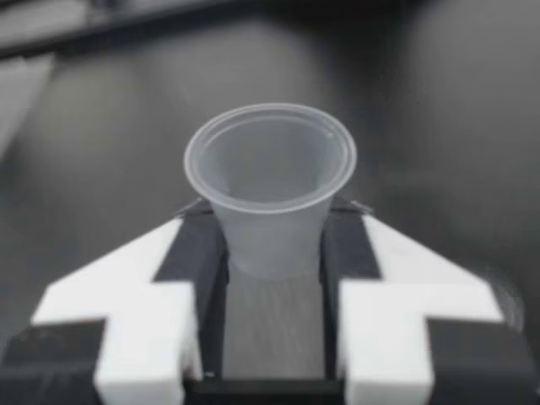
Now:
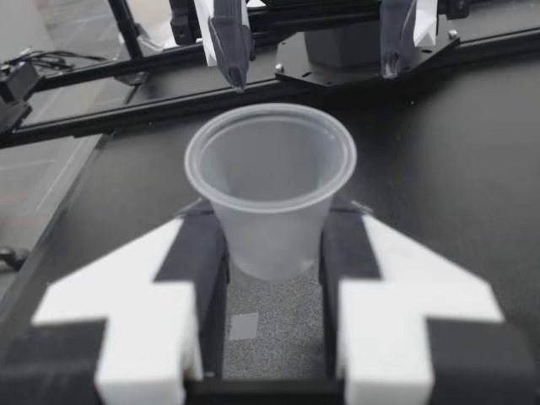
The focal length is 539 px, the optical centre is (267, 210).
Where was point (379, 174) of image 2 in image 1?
[367, 93]
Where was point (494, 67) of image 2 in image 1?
out of view
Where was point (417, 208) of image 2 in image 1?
[410, 130]
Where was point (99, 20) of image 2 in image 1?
out of view
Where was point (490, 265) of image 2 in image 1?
[496, 190]
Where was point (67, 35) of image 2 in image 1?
out of view
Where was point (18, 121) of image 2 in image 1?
out of view
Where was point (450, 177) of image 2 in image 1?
[448, 94]
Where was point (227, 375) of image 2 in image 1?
hidden
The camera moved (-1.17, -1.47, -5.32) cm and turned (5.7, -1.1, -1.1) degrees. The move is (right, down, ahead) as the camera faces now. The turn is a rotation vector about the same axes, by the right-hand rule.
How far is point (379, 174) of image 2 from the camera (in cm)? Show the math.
Match in image 1: (367, 93)
Lens distortion: small
With the camera's turn undone = (367, 93) rotated by (-5.7, 1.1, 1.1) degrees = (378, 150)
Disparity in y = 150 - 174 = -24 px
Pixels from centre = 150 - 210 = -60 px
Depth = (focal length · move down - pixels from centre · move ahead) / disparity = (539 · (-1.47) - (-60) · (-5.32)) / (-24) = (-792.33 - 319.2) / (-24) = -1111.53 / (-24) = 46.3 cm
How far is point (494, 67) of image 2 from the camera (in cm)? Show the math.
Match in image 1: out of view, so can't triangulate
Depth ≈ 56.6 cm
